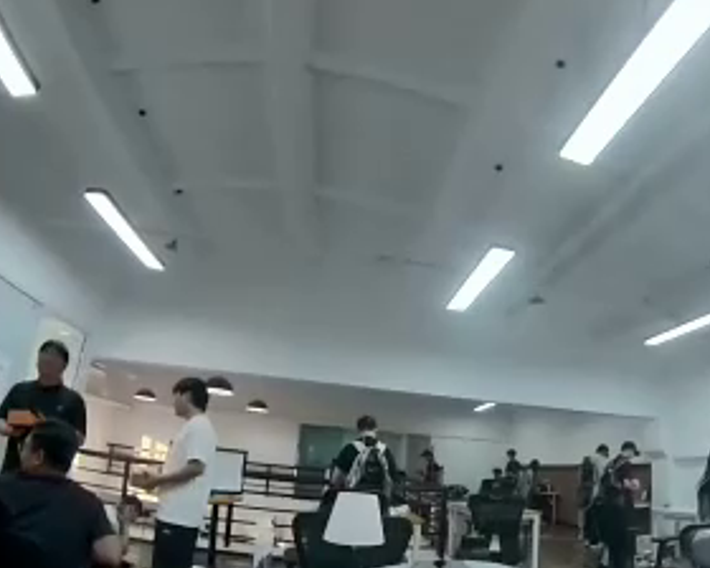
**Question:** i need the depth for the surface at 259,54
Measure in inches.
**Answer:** About 107 in.

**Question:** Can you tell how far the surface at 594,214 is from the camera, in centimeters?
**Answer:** About 318 cm.

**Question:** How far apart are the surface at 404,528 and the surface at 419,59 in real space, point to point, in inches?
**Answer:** About 113 in.

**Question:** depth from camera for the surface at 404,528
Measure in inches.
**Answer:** About 57 in.

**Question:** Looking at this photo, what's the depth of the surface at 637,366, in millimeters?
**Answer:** About 4748 mm.

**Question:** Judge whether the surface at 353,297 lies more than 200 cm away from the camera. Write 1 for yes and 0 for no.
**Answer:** 1

